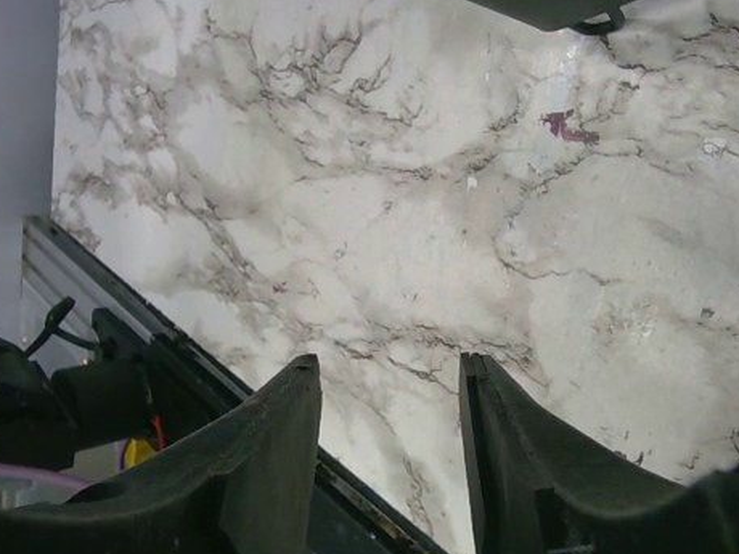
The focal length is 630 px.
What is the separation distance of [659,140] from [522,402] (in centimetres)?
15.0

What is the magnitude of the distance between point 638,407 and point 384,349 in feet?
0.44

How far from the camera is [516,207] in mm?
261

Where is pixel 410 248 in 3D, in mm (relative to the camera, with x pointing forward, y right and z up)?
(305, 20, 14)

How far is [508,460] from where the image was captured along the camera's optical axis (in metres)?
0.08

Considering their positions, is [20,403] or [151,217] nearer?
[20,403]

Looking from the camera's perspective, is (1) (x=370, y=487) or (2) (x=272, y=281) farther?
(2) (x=272, y=281)

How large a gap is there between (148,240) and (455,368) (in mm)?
304

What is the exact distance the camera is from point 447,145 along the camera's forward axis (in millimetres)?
284

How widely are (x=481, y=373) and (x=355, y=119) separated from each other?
0.22 metres

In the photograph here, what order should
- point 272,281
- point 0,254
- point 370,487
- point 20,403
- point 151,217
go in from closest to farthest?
point 370,487 → point 272,281 → point 20,403 → point 151,217 → point 0,254

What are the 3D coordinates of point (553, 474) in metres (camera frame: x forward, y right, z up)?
(0.076, 0.023, -0.024)

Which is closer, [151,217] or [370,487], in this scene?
[370,487]

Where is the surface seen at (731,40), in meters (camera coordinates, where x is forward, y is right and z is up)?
(0.197, 0.118, 0.077)

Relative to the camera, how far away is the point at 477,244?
277 millimetres

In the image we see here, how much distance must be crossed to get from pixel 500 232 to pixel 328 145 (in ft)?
0.39

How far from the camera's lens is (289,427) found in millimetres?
114

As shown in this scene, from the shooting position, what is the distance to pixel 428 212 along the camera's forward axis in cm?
29.5

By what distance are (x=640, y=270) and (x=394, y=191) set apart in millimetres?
128

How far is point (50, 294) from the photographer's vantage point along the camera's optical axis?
2.171 ft

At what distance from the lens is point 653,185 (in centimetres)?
21.9

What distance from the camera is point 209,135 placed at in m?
0.42

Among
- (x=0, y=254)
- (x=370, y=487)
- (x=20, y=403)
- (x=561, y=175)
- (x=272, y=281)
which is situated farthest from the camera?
(x=0, y=254)
